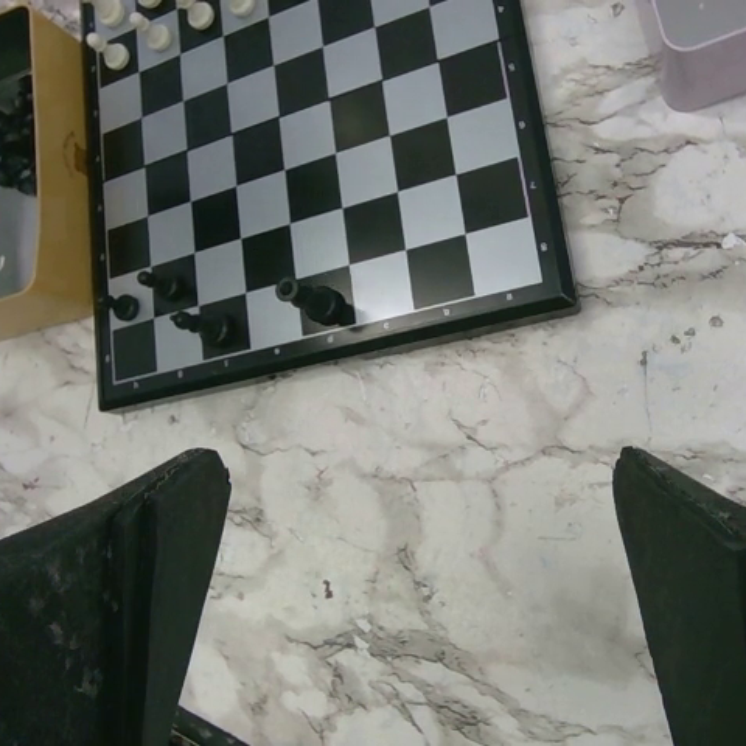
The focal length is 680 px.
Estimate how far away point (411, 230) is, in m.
0.34
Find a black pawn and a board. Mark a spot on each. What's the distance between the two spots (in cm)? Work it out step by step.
Black pawn: at (319, 302), depth ~ 34.3 cm
Board: at (319, 140), depth ~ 36.3 cm
Gap across the image ~ 9.0 cm
Depth gap = 36.3 - 34.3 = 2.0 cm
Distance = sqrt(gap across the image**2 + depth gap**2) = sqrt(9.0**2 + 2.0**2) = 9.2 cm
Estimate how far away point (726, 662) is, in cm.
9.0
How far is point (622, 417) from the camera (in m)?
0.31
